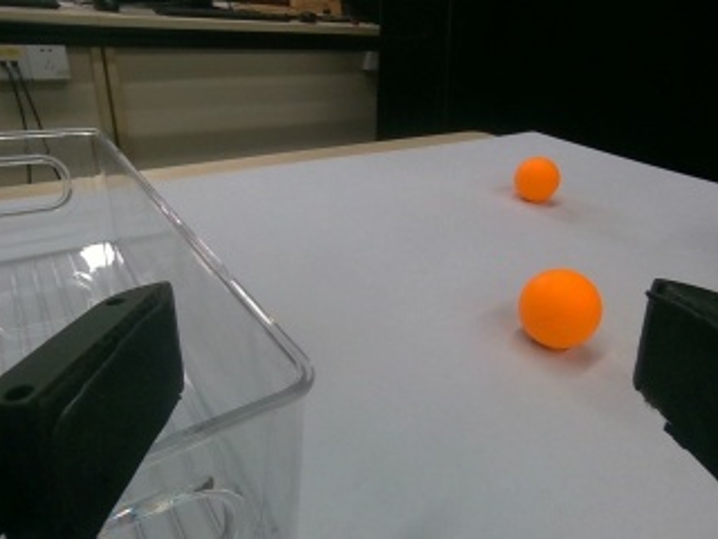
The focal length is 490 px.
Prompt: camera to pixel (396, 46) longer than camera to pixel (236, 295)?
Response: yes

Prompt: What depth would a depth sensor at the camera report for pixel (268, 329)?
Response: 5.0 inches

Prompt: What distance is there between pixel (75, 302) and pixel (236, 295)?
Response: 6.4 inches

Prompt: which is nearer, pixel (61, 243) or pixel (550, 75)
Response: pixel (61, 243)

Prompt: At what distance from the camera does pixel (223, 178) appear?
Response: 17.1 inches

Prompt: does the camera sit more than 6 inches from pixel (75, 302)
Response: yes

